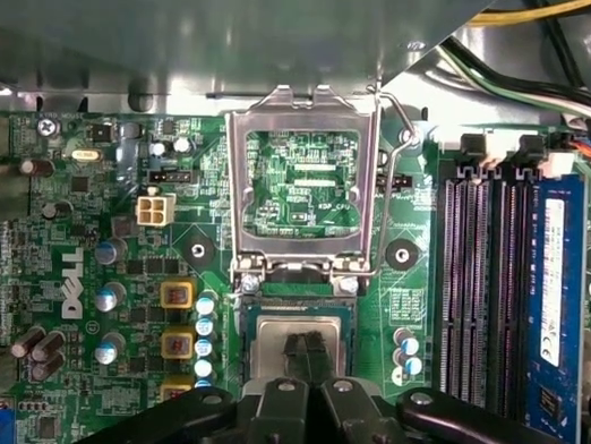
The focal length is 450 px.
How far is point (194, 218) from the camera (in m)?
0.17
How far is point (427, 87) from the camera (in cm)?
17.4
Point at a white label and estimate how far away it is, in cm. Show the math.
Pixel: (554, 206)
Edge pixels: (549, 361), (555, 199)
Size in pixels = √((555 - 549)² + (361 - 199)²) = 162 px
Physical size ≈ 5.3 cm
Distance from the camera = focal length · physical size / size in pixels = 450 · 5.3 / 162 = 14.7 cm
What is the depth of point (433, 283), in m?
0.17
